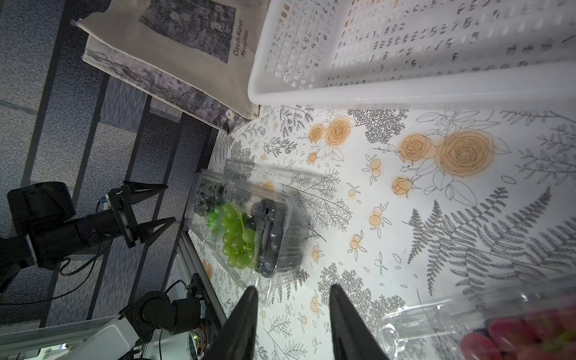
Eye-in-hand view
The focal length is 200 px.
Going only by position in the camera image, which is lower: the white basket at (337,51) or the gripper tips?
The gripper tips.

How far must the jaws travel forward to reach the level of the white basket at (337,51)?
304 mm.

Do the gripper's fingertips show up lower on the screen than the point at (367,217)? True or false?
True.

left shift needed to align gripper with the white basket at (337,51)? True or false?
False.

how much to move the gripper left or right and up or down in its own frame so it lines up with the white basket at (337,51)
Right 70 mm, up 116 mm.

